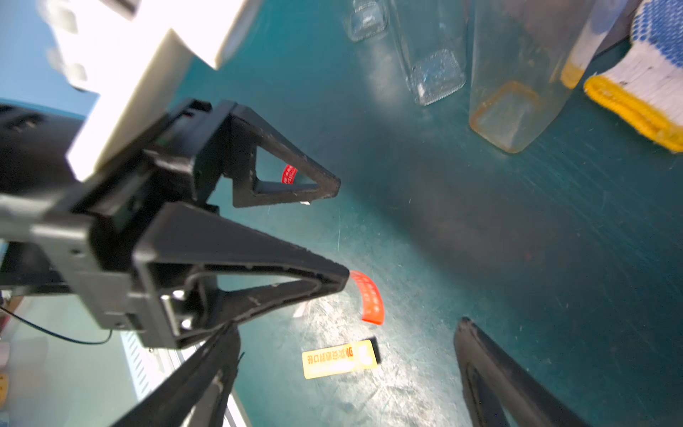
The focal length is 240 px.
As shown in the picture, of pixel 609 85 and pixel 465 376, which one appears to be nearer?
pixel 465 376

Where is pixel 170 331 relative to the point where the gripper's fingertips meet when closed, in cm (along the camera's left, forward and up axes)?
(7.5, 0.9, -0.3)

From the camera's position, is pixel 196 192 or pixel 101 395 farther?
pixel 101 395

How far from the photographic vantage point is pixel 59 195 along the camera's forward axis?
84 mm

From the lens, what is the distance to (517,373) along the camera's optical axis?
0.067m

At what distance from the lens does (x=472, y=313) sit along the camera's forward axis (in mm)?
195

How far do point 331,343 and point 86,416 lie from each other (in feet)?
1.388

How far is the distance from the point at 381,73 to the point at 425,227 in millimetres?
185

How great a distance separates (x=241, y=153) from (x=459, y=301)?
200 millimetres

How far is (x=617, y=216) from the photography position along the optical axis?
174 mm

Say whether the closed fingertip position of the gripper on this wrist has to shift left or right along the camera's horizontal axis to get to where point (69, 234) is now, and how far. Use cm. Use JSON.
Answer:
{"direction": "left", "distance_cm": 8.8}

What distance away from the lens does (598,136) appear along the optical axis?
0.625ft

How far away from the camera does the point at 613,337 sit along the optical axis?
15.9cm

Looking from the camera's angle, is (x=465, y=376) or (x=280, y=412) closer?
(x=465, y=376)

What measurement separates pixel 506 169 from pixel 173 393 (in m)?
0.251

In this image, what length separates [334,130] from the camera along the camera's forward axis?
302mm

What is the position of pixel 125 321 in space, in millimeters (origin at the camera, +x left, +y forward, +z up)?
(91, 101, -48)

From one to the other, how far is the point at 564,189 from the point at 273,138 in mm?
226

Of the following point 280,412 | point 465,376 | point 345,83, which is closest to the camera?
point 465,376

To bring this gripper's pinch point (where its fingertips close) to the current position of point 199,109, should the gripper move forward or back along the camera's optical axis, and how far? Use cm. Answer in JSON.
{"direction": "forward", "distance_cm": 3.9}

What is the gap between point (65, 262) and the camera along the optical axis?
0.082 metres

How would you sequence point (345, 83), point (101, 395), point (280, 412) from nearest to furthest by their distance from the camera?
1. point (280, 412)
2. point (345, 83)
3. point (101, 395)

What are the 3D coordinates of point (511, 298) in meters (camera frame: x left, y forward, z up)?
(-0.132, 0.187, -0.073)

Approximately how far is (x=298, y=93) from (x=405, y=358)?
329 mm

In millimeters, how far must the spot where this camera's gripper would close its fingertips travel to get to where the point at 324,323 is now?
164

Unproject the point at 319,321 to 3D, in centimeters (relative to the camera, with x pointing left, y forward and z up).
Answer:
(2.3, 24.6, -11.7)

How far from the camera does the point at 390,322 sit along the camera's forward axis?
0.219 meters
